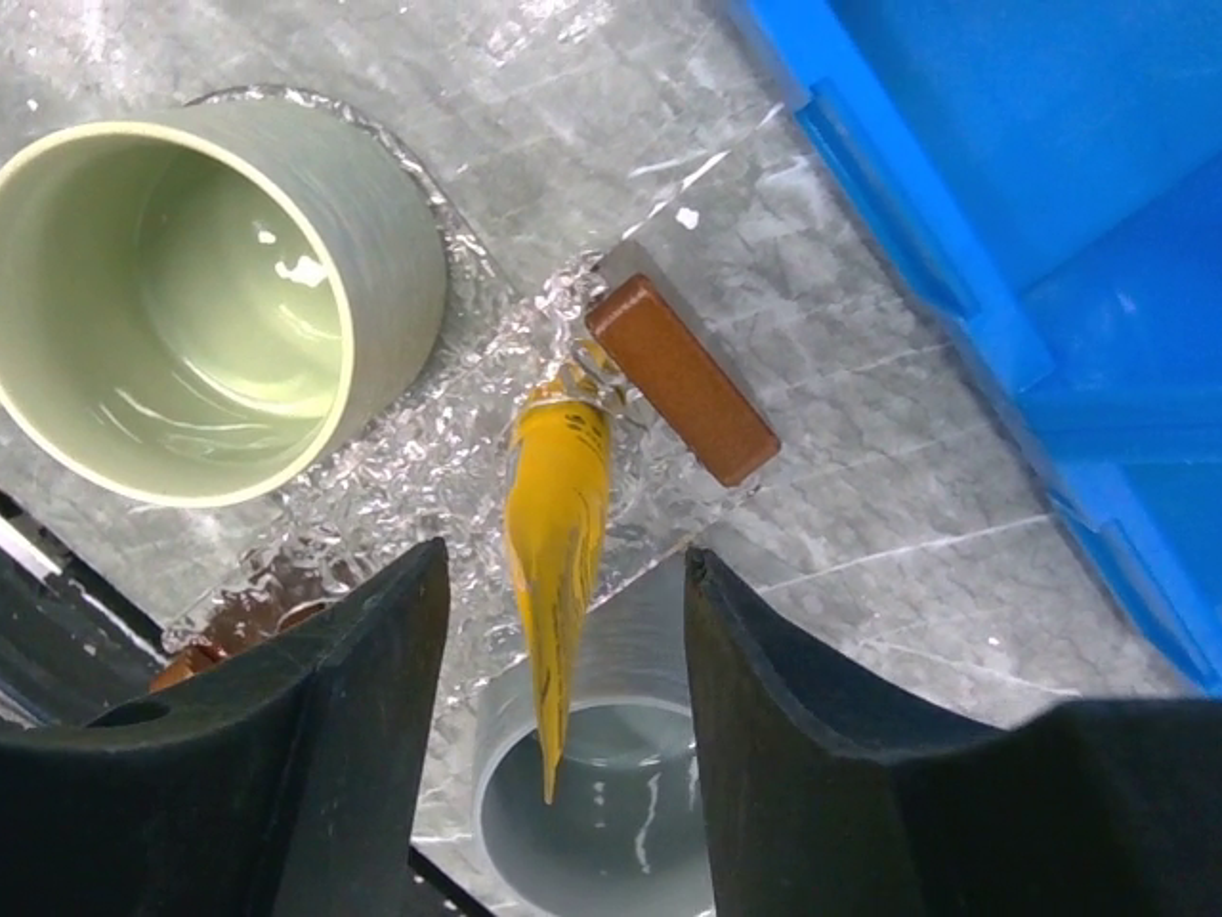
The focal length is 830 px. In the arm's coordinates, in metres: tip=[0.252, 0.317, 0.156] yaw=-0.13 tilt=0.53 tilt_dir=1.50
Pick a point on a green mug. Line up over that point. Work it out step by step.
Green mug: at (205, 272)
Going straight down, the gripper lands at: (572, 493)
Error right in the image: about -0.123 m
Error up in the image: about 0.034 m
Image right, in the arm's axes = (cos(yaw), sin(yaw)) = (cos(-0.13), sin(-0.13)) = (0.992, -0.130)
Image up, in the arm's axes = (-sin(yaw), cos(yaw)) = (0.130, 0.992)
Move = error right * image right + error up * image up = -0.123 * (0.992, -0.130) + 0.034 * (0.130, 0.992) = (-0.118, 0.050) m
Target = tip + move = (0.252, 0.317) + (-0.118, 0.050) = (0.134, 0.367) m
Distance to move = sqrt((-0.118)^2 + 0.050^2) = 0.128 m
Lined up before moving (within 0.02 m)? 0.128 >= 0.02, so no
